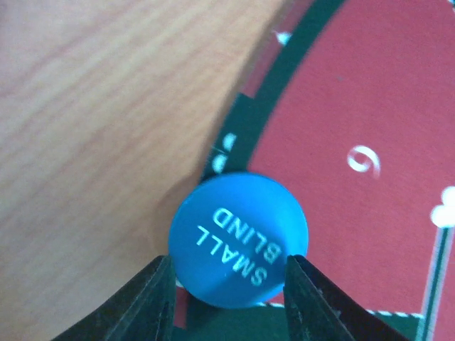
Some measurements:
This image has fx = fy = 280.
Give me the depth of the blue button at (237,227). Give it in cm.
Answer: 9.4 centimeters
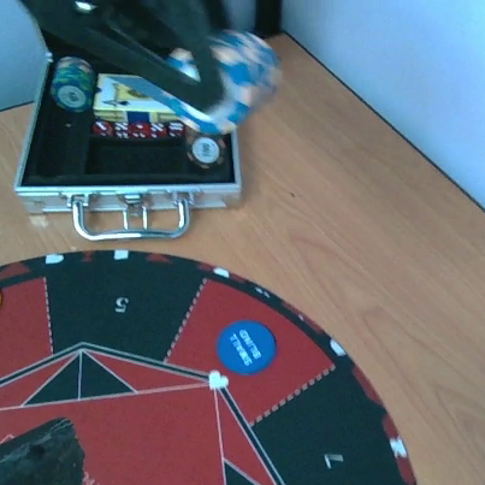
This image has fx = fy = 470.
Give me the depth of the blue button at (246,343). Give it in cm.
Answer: 40.0 centimeters
